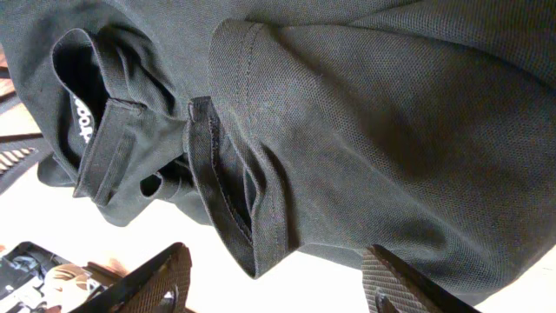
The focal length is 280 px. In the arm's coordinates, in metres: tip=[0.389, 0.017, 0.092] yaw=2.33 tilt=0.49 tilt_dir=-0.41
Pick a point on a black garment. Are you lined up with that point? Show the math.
Black garment: pixel (356, 114)
Spot straight below the gripper: (323, 174)
Error right in the image ≈ 0.009 m
Error up in the image ≈ 0.030 m
Image right, in the arm's axes = (cos(yaw), sin(yaw)) = (cos(2.33), sin(2.33)) = (-0.688, 0.725)
Image up, in the arm's axes = (-sin(yaw), cos(yaw)) = (-0.725, -0.688)
Move = error right × image right + error up × image up = 0.009 × (-0.688, 0.725) + 0.030 × (-0.725, -0.688) = (-0.028, -0.014) m
Goal = tip + move = (0.389, 0.017) + (-0.028, -0.014) = (0.361, 0.003) m
Length of the move = √((-0.028)² + (-0.014)²) = 0.031 m
Lined up (within 0.02 m)? 0.031 ≥ 0.02, so no
